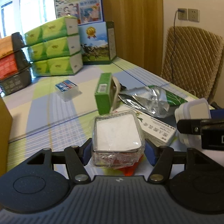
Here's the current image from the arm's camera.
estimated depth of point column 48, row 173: 6.0 centimetres
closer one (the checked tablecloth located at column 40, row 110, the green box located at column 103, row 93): the green box
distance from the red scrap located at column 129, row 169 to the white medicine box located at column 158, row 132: 7.7 centimetres
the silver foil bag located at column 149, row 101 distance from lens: 25.1 centimetres
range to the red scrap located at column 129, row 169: 17.2 centimetres
